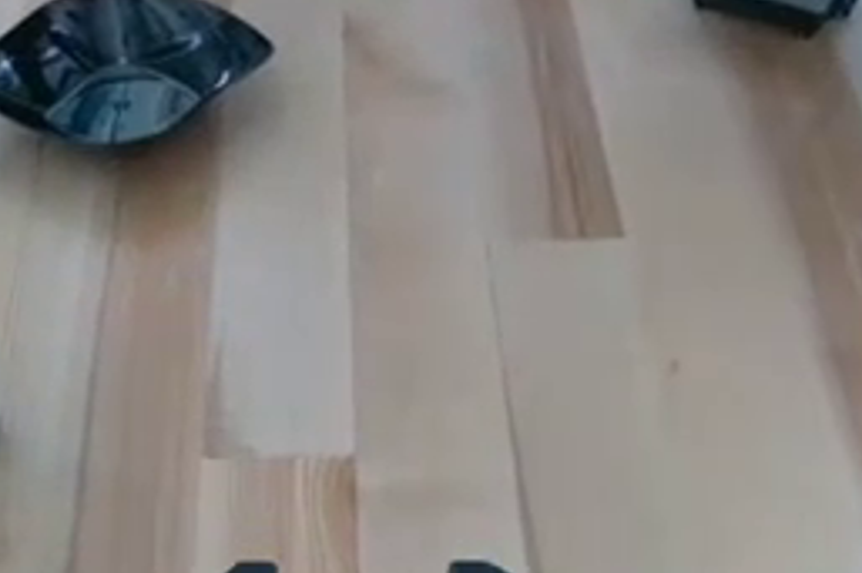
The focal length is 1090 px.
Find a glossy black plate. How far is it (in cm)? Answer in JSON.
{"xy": [132, 51], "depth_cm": 38.7}
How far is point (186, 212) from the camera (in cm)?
36.8
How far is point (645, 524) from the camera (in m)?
0.29
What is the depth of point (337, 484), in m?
0.30
